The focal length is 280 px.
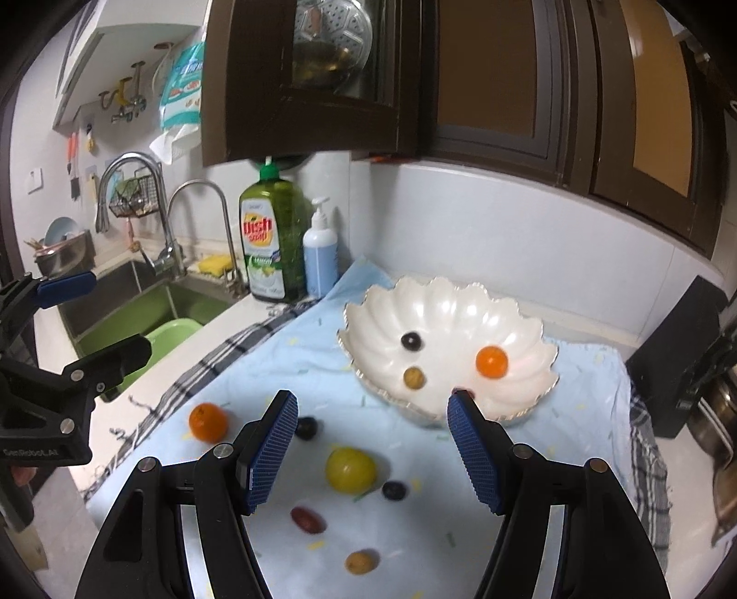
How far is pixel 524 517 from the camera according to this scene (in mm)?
48

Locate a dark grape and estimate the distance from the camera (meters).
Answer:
(411,341), 0.386 meters

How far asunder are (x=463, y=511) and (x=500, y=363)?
192mm

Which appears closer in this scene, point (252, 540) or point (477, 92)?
point (252, 540)

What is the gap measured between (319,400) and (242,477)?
263 millimetres

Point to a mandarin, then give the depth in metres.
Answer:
(208, 421), 0.248 metres

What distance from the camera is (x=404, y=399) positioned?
0.316m

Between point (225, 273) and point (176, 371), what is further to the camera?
point (225, 273)

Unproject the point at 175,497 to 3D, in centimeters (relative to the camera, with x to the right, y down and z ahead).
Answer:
(-5.8, 5.3, 5.6)

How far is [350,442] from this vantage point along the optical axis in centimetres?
27.7

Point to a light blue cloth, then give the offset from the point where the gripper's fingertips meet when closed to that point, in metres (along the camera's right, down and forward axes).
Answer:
(588, 430), offset (0.279, 0.110, 0.140)

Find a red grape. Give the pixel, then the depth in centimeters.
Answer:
(308, 519), 19.3 centimeters

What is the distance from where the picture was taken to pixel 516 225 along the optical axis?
0.378 m

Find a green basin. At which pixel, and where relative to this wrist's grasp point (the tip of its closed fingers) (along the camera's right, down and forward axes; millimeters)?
(161, 336), offset (-573, 14, 484)

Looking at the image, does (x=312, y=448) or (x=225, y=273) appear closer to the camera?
(x=312, y=448)

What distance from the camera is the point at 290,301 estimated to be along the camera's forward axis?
0.503m

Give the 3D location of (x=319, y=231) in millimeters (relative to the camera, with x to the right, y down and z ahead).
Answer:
(-88, -144, 451)

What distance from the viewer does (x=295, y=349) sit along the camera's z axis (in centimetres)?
39.6

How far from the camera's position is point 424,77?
1.348ft

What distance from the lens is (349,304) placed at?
1.226ft

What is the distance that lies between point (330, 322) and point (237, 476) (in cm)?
39.6

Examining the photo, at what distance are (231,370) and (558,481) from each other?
0.379 metres

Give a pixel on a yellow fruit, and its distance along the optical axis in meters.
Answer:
[350,469], 0.213 meters
